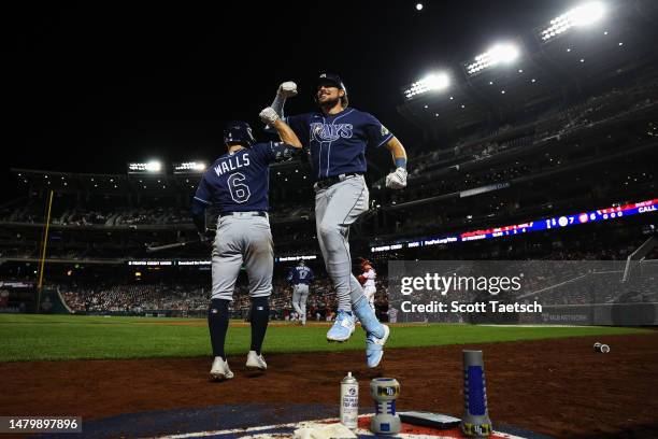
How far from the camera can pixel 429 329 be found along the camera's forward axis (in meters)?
13.8

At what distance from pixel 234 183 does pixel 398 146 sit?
161 cm

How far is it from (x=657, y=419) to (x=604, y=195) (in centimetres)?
2880

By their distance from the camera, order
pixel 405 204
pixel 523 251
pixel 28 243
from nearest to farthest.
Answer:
pixel 523 251
pixel 405 204
pixel 28 243

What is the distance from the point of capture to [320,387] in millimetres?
3295

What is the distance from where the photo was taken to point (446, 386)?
133 inches

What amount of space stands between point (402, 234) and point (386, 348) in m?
29.9

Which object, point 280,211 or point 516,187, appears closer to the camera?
point 516,187

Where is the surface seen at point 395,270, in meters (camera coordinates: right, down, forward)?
(5.17, 3.99, 35.44)

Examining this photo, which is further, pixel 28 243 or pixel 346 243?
pixel 28 243

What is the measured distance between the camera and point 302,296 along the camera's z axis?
56.7 ft

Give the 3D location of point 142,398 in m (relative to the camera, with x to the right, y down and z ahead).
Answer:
(-1.19, 1.14, 2.89)

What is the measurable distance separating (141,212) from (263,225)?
50130 mm

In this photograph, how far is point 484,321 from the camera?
20781 millimetres

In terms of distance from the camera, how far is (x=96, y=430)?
2.15 m

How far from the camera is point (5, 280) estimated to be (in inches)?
1650

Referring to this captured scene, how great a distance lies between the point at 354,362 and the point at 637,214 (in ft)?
85.8

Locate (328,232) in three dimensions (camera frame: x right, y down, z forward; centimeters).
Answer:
(0, 12, 392)

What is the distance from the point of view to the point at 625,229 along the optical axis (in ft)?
85.5

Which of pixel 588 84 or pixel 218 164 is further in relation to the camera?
pixel 588 84

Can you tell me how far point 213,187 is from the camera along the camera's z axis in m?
4.46

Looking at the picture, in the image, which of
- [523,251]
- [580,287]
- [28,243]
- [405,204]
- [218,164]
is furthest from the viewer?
[28,243]

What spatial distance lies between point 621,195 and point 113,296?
42.6 meters
